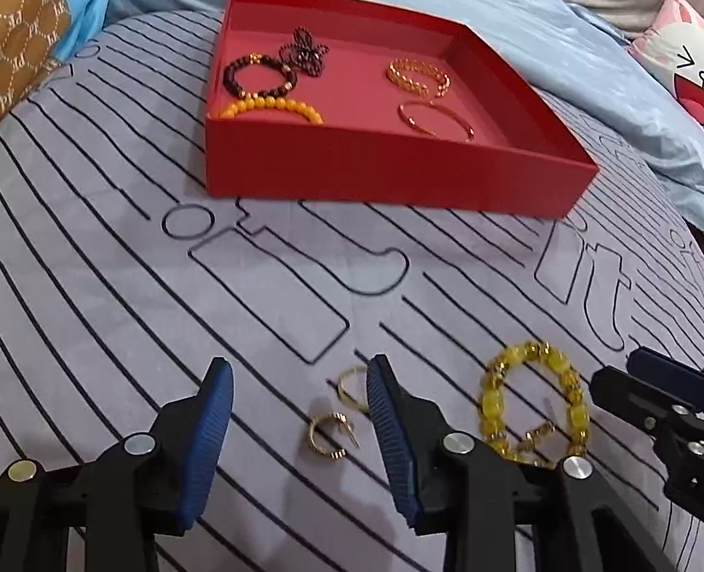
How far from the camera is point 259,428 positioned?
0.14 metres

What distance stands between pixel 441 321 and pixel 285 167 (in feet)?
0.34

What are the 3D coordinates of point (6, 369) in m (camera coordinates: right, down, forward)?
(-0.136, 0.037, 0.118)

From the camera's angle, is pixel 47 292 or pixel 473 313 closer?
pixel 47 292

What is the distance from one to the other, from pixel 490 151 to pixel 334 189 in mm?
85

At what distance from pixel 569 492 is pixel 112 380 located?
0.15 m

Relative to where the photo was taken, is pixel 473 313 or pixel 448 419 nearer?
pixel 448 419

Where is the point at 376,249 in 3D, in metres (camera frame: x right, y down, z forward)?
(0.012, -0.018, 0.204)

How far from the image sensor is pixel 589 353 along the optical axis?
205 mm

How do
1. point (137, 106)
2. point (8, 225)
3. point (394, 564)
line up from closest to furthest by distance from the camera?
point (394, 564) → point (8, 225) → point (137, 106)

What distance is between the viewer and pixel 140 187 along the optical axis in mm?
188

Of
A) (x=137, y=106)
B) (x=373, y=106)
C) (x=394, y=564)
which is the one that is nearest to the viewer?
(x=394, y=564)

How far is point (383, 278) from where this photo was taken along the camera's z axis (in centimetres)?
19.5

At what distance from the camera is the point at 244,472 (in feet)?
0.43

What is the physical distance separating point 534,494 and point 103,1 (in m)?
0.50

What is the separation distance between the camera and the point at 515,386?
7.18 inches

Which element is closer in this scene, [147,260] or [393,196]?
[147,260]

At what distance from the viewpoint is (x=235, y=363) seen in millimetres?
153

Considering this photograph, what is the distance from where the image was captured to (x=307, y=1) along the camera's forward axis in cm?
30.9

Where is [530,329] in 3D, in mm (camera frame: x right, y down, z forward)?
(95, 24, 203)

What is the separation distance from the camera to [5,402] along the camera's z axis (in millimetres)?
112

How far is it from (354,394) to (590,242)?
216 millimetres
